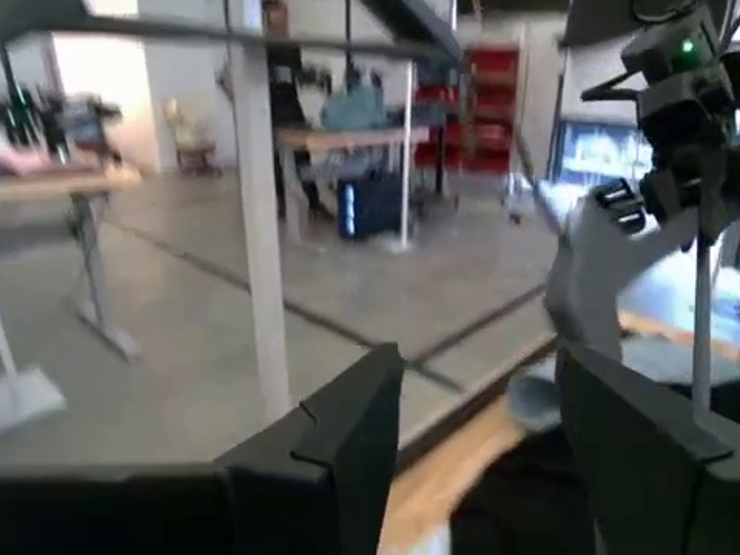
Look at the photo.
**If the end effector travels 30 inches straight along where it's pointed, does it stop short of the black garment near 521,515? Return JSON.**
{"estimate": false}

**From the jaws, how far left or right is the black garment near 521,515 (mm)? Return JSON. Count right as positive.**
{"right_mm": 70}

